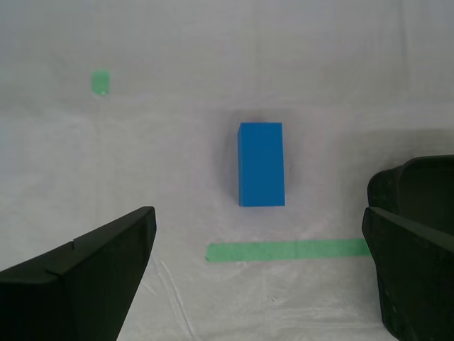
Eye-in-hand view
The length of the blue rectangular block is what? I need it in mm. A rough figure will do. At full length, the blue rectangular block measures close to 78 mm.
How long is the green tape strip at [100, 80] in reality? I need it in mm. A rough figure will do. The longest measurement of the green tape strip at [100, 80] is around 28 mm.
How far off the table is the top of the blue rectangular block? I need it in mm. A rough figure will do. The top of the blue rectangular block is 38 mm above the table.
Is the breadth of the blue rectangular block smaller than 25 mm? no
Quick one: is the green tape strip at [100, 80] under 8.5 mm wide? no
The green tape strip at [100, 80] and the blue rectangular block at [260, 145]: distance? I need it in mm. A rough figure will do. The real-world distance between the green tape strip at [100, 80] and the blue rectangular block at [260, 145] is approximately 185 mm.
